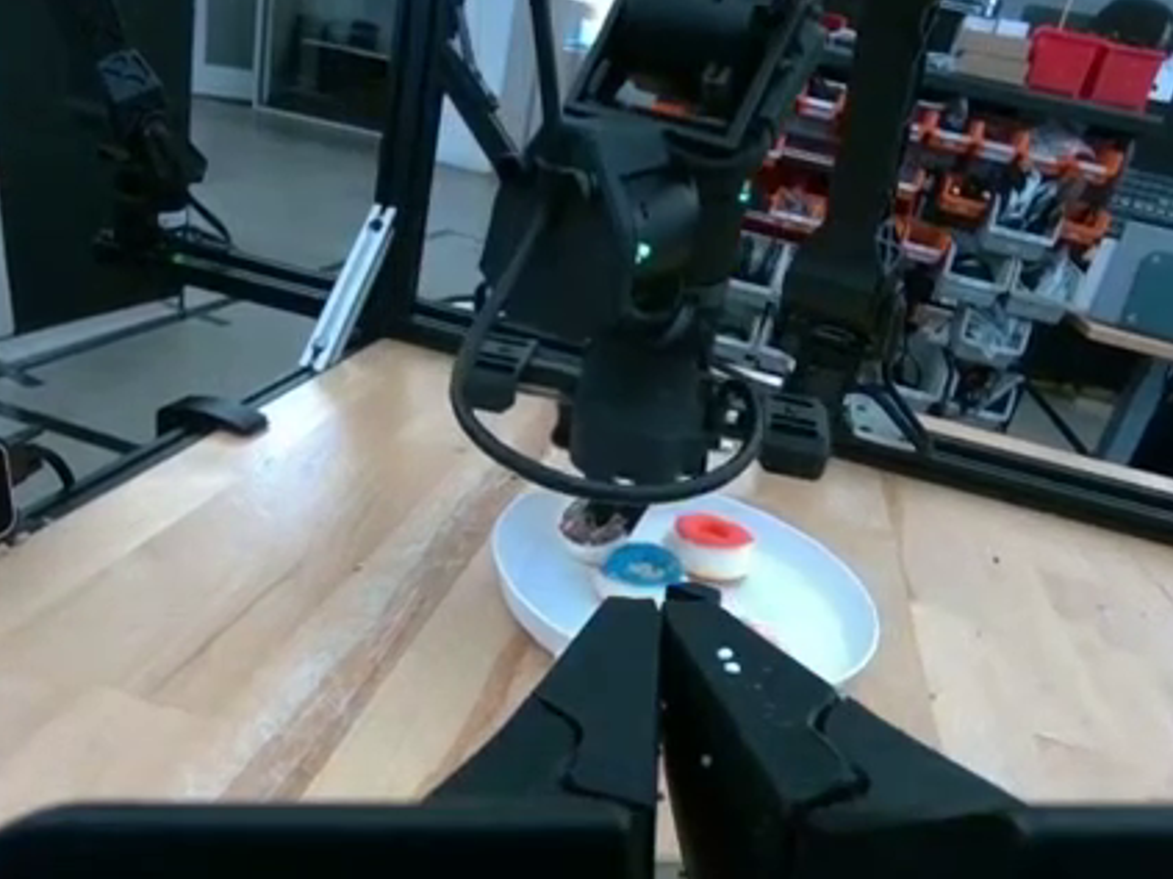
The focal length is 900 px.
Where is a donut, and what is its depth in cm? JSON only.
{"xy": [639, 569], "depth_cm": 43.4}
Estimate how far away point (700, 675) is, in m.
0.079
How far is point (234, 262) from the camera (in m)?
0.807
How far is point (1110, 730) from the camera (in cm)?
43.4
